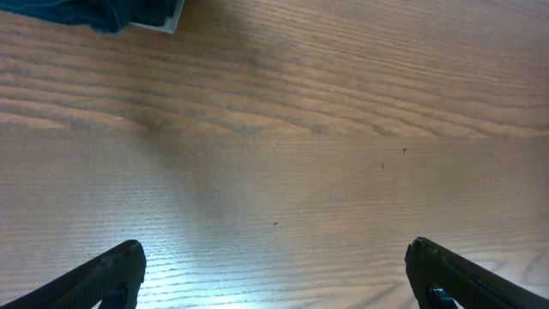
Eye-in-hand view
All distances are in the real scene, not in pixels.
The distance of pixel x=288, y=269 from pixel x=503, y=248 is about 34 cm.
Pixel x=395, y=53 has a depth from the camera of 34 cm.
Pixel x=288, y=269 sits 29 cm from the camera.
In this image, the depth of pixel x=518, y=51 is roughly 42 cm.
